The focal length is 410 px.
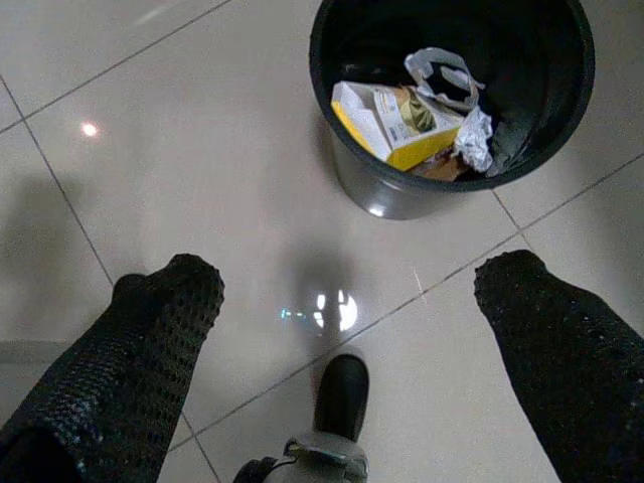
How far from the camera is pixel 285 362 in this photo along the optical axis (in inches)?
23.50

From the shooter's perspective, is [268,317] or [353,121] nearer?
[353,121]

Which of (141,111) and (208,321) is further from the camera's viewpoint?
(141,111)

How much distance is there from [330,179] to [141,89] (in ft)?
1.110

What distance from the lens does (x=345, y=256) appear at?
617 millimetres

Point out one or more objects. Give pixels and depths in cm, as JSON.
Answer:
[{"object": "bin", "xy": [453, 100], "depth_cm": 51.2}]

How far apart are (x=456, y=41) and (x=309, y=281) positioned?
1.229 ft

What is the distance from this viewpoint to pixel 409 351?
598 millimetres

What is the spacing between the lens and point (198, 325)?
0.301 ft

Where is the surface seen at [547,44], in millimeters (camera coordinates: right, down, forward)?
(231, -196, 414)

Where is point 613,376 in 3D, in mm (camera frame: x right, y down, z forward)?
(44, 21, 61)

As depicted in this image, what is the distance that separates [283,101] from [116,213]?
312 millimetres

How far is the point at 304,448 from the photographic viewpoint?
29.8 cm

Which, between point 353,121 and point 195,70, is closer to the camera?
point 353,121

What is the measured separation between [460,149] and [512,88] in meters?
0.091

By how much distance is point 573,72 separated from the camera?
0.387 metres

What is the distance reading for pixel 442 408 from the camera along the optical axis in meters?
0.585

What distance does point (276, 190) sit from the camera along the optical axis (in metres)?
0.628
